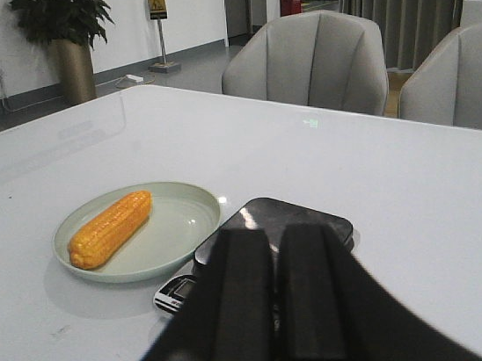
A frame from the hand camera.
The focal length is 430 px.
Is the corn at pixel (92,246) small enough across to fit a 30 millimetres opening? (yes/no) -> No.
Need depth of the corn at pixel (92,246) from the camera. Answer in mm. Just the number. -> 471
how long the corn at pixel (92,246) is (mm)? Just the number. -> 128
Distance of the plate at pixel (184,218) from the lens (mm)? Just the number. -> 569
